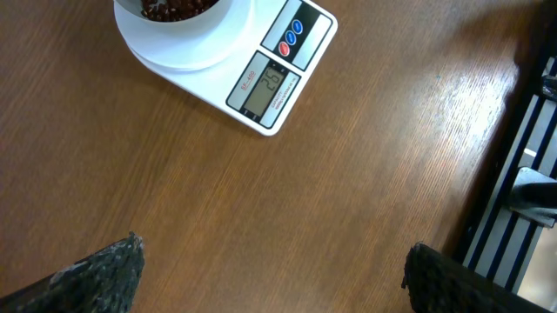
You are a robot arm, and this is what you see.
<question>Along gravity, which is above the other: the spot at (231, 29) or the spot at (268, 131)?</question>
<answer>The spot at (231, 29)</answer>
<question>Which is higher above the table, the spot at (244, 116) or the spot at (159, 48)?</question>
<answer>The spot at (159, 48)</answer>
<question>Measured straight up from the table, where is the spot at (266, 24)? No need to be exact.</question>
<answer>Around 23mm</answer>
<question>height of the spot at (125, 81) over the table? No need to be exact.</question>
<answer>Around 0mm</answer>
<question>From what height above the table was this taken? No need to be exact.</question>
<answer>Around 309mm</answer>
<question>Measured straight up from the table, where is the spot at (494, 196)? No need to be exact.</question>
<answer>Around 17mm</answer>
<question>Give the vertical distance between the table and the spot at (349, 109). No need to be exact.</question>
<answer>Around 0mm</answer>
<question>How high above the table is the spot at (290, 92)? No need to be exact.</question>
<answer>Around 16mm</answer>
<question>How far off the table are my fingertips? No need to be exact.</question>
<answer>Around 210mm</answer>
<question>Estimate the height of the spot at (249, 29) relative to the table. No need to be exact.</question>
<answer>Around 25mm</answer>
